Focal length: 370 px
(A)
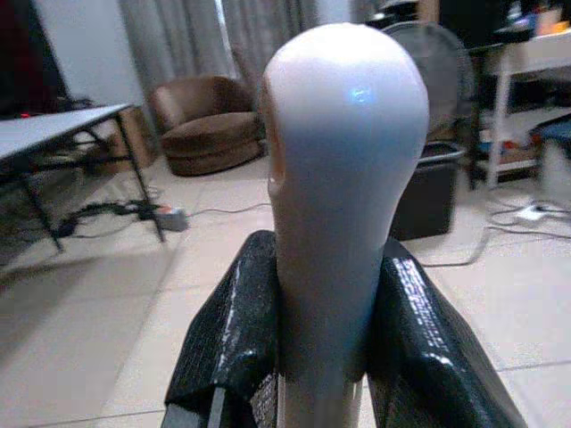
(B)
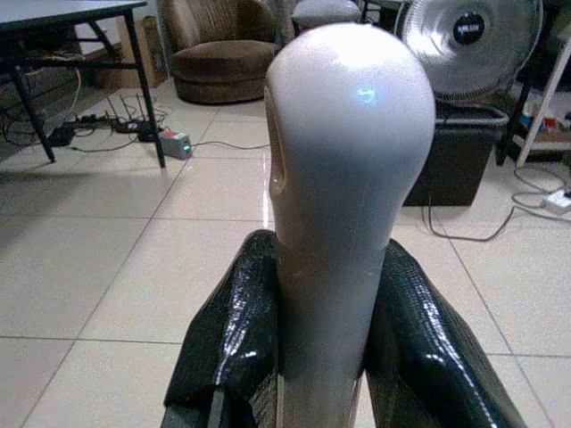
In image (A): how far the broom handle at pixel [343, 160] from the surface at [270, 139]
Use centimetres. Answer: Around 1.3 centimetres, point to point.
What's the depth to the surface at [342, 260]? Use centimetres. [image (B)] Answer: Roughly 5.9 centimetres.
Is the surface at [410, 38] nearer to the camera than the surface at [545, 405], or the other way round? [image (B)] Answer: the surface at [545, 405]
